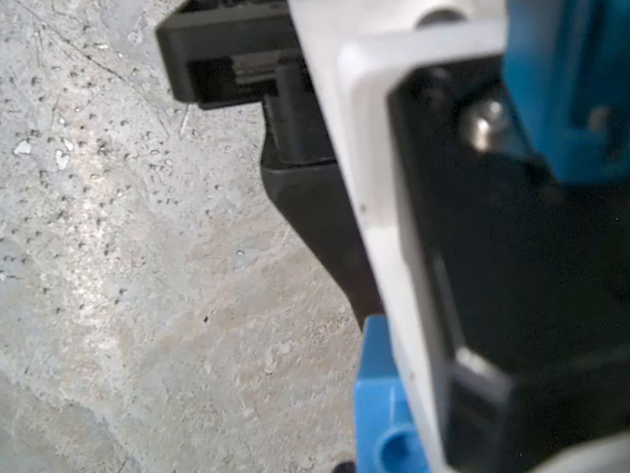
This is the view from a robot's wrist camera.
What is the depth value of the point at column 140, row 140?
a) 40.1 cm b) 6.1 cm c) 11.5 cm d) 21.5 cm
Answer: d)
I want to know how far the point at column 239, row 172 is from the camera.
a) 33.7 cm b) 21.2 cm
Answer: b)
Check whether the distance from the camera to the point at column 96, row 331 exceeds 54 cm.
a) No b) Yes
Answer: a)
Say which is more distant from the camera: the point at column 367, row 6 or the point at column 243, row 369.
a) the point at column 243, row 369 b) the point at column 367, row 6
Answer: a)
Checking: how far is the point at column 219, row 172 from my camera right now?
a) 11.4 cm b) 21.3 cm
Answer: b)
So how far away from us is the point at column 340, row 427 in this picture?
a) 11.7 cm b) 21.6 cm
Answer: b)
